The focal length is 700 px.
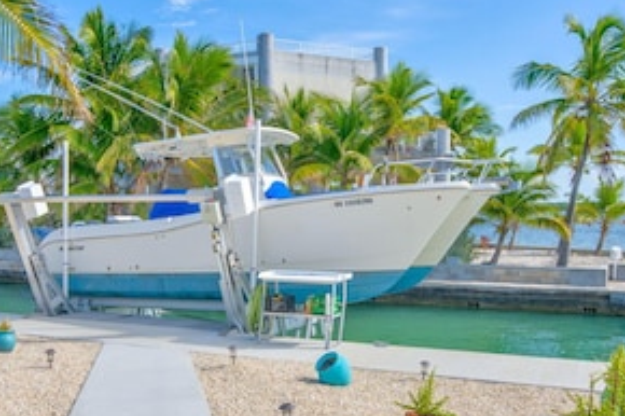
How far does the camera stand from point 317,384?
722cm

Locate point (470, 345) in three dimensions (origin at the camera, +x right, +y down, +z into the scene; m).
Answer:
(3.00, 2.66, 13.54)

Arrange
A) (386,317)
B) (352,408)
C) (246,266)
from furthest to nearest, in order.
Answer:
(386,317)
(246,266)
(352,408)

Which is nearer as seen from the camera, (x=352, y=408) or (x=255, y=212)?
(x=352, y=408)

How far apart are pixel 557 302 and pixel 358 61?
644 inches

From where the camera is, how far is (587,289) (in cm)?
1734

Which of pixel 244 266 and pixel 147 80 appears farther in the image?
pixel 147 80

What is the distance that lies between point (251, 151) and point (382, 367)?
18.8 feet

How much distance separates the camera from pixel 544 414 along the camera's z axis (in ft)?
20.7

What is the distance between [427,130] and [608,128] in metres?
4.89

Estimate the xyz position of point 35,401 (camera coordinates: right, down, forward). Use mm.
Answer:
(-2581, 1808, 6269)

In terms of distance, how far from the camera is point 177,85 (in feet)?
63.6

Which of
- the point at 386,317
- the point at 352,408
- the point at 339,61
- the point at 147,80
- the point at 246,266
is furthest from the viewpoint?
the point at 339,61

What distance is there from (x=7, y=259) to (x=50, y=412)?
19.9m

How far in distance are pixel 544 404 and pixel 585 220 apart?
19412mm

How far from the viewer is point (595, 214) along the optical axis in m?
24.5

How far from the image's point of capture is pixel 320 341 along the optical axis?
977 cm

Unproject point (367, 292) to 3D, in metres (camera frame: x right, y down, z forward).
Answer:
(0.96, 1.52, 12.55)

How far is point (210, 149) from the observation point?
12918 millimetres

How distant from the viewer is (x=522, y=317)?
55.4ft

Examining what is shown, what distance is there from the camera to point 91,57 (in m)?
20.0

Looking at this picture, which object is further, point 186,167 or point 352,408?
point 186,167

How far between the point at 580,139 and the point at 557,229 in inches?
104
